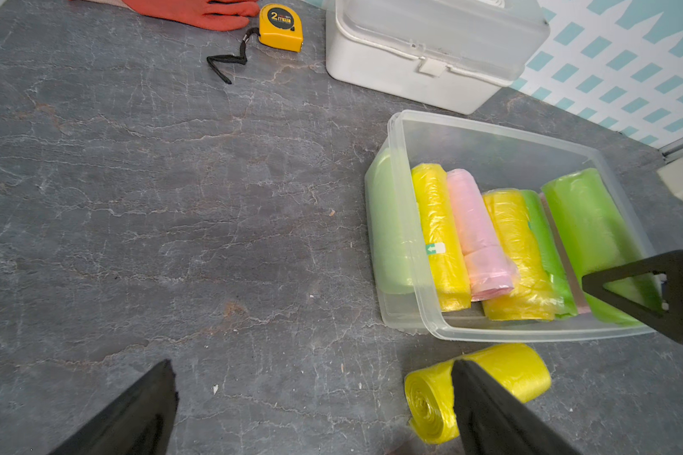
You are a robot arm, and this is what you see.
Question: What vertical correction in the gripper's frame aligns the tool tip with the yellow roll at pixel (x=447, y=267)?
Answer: 0.07 m down

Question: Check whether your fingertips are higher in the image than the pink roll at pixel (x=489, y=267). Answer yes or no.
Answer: No

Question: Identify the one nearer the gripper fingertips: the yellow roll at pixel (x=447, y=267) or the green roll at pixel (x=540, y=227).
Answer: The yellow roll

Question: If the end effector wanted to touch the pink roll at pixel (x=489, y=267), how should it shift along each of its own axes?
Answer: 0.18 m right, 0.07 m down, 0.16 m forward

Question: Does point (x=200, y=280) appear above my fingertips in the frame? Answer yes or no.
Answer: Yes

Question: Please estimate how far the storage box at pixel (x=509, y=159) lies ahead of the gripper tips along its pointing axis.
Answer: Approx. 0.27 m

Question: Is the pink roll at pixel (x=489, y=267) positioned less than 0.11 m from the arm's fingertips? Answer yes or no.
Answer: No

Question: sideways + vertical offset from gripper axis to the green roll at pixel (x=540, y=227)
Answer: 0.26 m right, 0.06 m down

